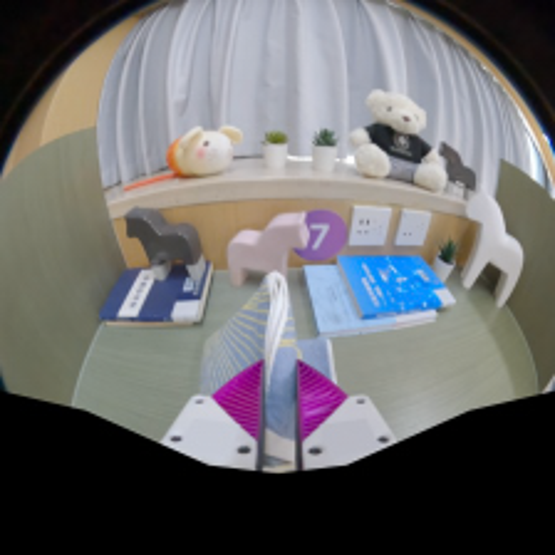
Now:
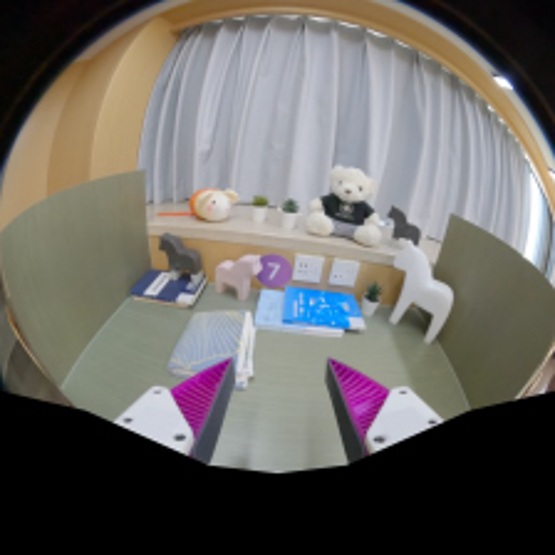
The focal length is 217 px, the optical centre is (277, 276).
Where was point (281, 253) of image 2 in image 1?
[330, 207]
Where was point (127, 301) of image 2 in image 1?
[99, 331]
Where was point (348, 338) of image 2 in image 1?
[441, 320]
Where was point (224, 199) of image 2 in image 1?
[222, 138]
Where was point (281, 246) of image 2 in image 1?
[329, 196]
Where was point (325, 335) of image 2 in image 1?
[418, 324]
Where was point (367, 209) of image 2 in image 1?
[423, 144]
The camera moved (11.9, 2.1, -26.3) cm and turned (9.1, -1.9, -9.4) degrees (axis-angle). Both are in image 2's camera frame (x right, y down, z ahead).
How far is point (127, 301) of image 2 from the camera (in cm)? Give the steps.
Same point in image 1: (99, 331)
Lens distortion: too large to triangulate
Estimated depth ≈ 57.9 cm
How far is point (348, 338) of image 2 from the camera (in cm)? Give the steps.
Same point in image 1: (441, 320)
Lens distortion: too large to triangulate
Estimated depth ≈ 56.6 cm
